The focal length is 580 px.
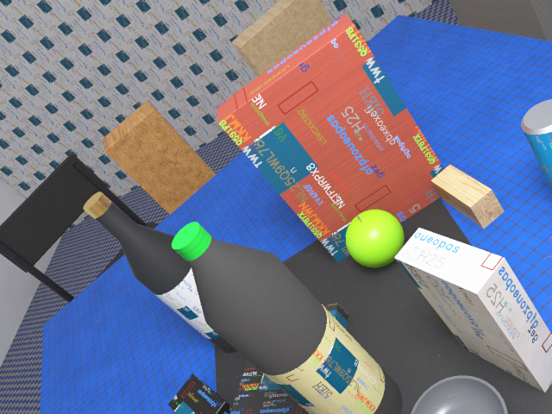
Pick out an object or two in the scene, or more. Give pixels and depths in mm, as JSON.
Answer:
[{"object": "block", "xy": [467, 196], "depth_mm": 722}, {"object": "box", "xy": [333, 135], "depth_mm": 743}]

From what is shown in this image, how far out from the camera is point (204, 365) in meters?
0.880

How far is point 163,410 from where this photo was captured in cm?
86.7

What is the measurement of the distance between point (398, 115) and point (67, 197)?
1667 mm

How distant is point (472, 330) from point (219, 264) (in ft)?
0.828

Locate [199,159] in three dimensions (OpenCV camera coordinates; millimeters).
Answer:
(-241, -151, 1849)

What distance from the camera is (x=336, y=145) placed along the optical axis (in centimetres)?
75.1

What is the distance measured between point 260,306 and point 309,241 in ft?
1.452

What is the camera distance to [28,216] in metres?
2.065

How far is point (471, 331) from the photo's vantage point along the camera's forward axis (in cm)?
55.7

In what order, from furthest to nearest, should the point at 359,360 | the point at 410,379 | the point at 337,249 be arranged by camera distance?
the point at 337,249
the point at 410,379
the point at 359,360

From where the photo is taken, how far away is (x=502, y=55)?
0.964 metres

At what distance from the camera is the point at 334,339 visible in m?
0.555

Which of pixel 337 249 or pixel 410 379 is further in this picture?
pixel 337 249

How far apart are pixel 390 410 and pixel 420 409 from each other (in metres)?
0.035

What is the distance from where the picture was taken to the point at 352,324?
0.752 m

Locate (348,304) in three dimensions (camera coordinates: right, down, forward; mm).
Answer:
(98, 132, 781)

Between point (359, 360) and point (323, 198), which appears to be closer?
point (359, 360)
